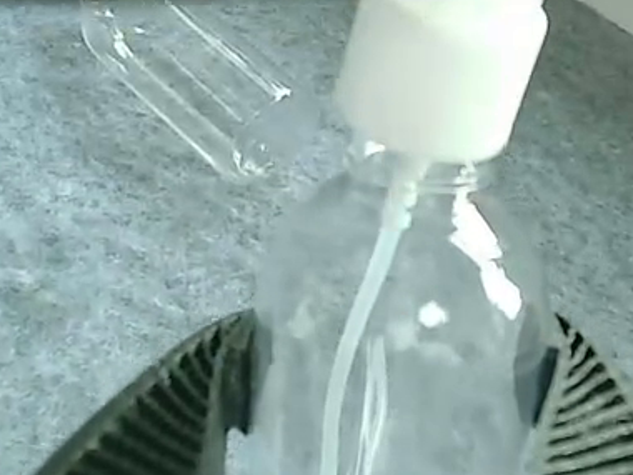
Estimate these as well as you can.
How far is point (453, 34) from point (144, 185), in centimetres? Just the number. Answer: 19.0
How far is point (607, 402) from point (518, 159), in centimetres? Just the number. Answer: 23.4
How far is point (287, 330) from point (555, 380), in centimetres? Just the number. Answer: 3.9
